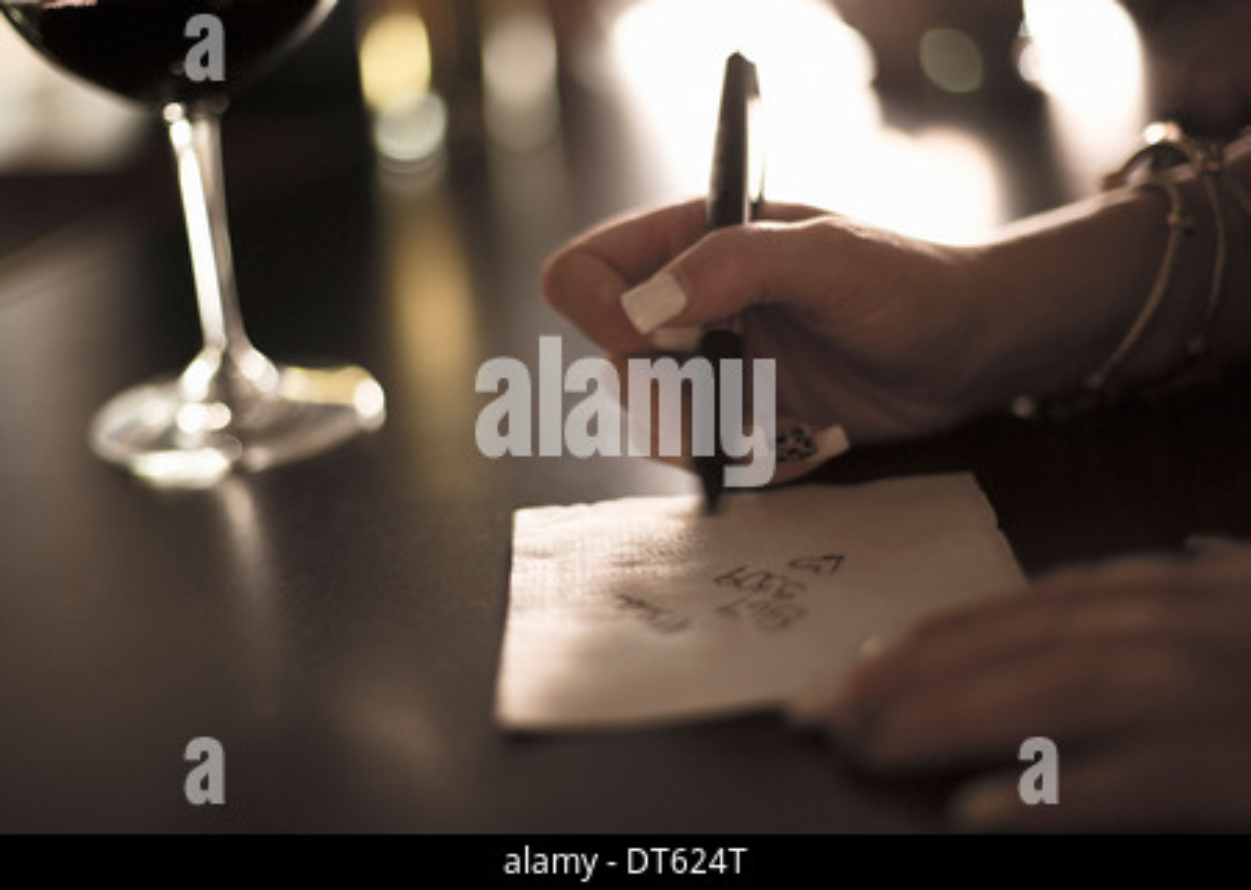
Input: Longest dimension, the pen at (732, 209) vs the wine glass base: which is greater?
Output: The pen.
Input: Please tell me the depth of the white paper napkin as seen from the camera. Use cm.
Output: 53.0 cm.
Input: Along whichever side is longest, how long is the beaded bracelet at (1180, 229)? Use cm.
Output: 7.5 cm.
Input: For the log: distance between the beaded bracelet at (1180, 229) and the wine glass base at (234, 432)? Use cm.
Output: 26.8 cm.
Input: Give me the depth of the pen at (732, 209). Use cm.
Output: 59.9 cm.
